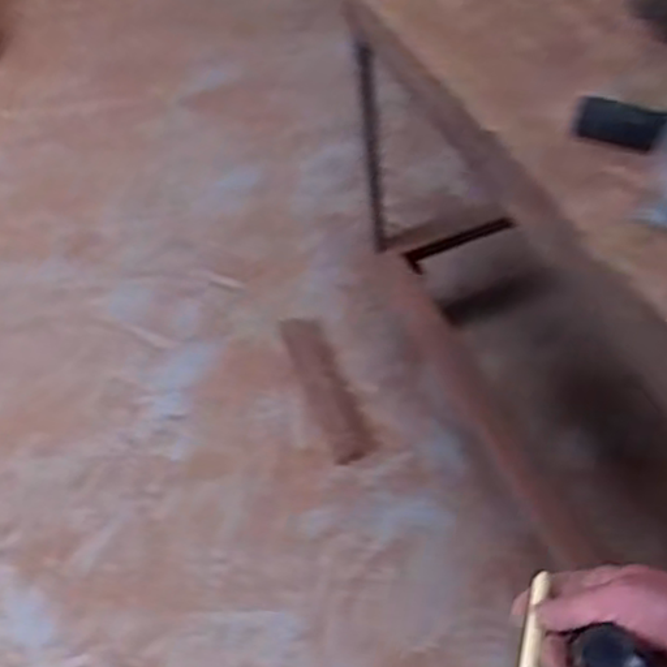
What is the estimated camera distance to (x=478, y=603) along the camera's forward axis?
1.457m

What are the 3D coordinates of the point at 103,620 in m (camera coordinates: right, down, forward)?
(-0.378, 0.473, 1.504)

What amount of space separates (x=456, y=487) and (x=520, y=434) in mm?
150

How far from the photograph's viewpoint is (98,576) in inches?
61.03

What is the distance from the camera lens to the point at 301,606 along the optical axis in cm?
148.1

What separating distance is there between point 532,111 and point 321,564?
0.865 meters

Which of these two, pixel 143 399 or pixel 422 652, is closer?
pixel 422 652

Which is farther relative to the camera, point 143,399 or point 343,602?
point 143,399

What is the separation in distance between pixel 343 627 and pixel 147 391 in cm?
63.5

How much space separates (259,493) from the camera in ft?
5.419

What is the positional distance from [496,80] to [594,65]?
0.424 feet

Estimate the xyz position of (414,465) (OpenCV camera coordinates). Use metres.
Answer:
(0.149, 0.241, 1.646)

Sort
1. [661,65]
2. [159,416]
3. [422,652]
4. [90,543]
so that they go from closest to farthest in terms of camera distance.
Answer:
[661,65] < [422,652] < [90,543] < [159,416]

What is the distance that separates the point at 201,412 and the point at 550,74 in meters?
0.949

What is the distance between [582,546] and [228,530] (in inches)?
24.08

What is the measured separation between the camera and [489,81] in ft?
3.732

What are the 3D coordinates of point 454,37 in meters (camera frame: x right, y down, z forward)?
(0.166, -0.409, 1.247)

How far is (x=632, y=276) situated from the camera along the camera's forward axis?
3.108 feet

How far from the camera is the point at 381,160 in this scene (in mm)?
2208

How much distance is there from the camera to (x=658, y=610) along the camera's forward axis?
0.511 meters

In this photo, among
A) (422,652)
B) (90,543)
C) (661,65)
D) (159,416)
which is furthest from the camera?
(159,416)

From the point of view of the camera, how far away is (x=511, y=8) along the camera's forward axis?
1300 millimetres

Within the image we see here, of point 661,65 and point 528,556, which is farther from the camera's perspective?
point 528,556
